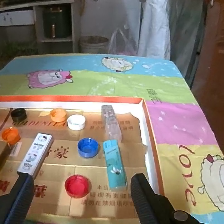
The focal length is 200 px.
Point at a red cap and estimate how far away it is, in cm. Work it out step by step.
Pixel: (76, 185)
Edge pixels: (64, 186), (91, 186)
Size in the image = 91 − 64 = 27 px
Physical size ≈ 3.4 cm
Depth = focal length × physical size ÷ size in the image = 200 × 3.4 ÷ 27 = 25.2 cm
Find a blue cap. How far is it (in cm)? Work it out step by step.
Pixel: (88, 146)
Edge pixels: (77, 148), (99, 148)
Size in the image = 99 − 77 = 22 px
Physical size ≈ 3.3 cm
Depth = focal length × physical size ÷ size in the image = 200 × 3.3 ÷ 22 = 30.0 cm
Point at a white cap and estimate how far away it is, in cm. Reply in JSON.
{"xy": [76, 122], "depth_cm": 34.2}
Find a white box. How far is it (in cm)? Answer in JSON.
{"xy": [36, 154], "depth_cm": 28.2}
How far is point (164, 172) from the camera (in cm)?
26.7
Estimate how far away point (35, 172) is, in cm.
26.4
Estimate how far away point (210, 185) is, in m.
0.24
